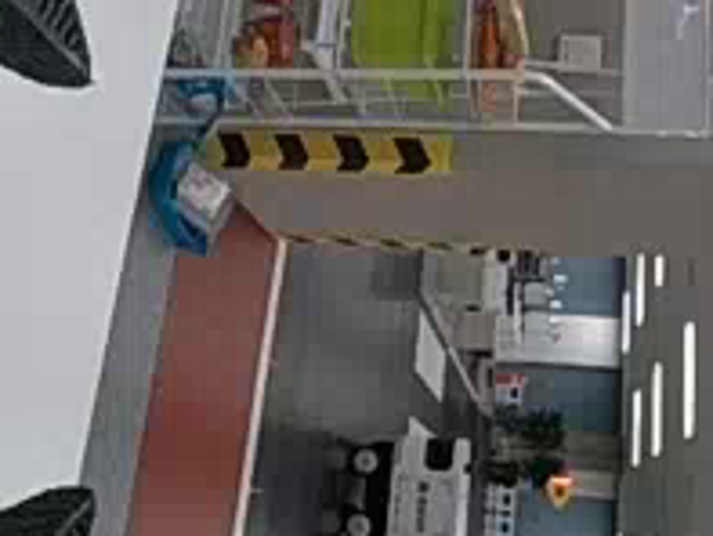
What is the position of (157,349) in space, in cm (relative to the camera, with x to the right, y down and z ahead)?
(-60.6, 25.1, 245.2)

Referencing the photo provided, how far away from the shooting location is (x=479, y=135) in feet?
7.768

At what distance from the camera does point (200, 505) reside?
2.793 metres

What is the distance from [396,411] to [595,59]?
13.749 feet

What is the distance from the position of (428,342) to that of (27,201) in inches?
276.10

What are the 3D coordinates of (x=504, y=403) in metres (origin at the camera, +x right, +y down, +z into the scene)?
(2.296, 2.091, 11.937)

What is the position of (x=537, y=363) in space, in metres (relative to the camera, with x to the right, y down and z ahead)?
(2.835, 1.499, 12.085)

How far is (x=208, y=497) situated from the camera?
111.63 inches

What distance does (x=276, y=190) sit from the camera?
276.6 cm

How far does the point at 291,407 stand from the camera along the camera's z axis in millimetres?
3629

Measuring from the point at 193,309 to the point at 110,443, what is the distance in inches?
23.97

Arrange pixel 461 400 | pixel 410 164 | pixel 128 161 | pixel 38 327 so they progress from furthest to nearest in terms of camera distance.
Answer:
pixel 461 400
pixel 410 164
pixel 128 161
pixel 38 327

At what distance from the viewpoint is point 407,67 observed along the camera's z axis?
65.43 inches

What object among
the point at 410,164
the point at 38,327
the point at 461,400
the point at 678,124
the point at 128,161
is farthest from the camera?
the point at 461,400

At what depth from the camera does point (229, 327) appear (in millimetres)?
2971

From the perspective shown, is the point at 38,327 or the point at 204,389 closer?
the point at 38,327

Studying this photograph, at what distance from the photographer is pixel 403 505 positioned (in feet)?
14.992

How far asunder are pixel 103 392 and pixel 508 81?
4.393ft

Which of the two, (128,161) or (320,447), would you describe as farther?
(320,447)

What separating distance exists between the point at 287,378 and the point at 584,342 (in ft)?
28.013

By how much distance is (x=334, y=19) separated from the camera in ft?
7.280

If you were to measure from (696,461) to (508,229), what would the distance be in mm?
6122

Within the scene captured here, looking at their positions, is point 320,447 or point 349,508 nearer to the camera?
point 320,447
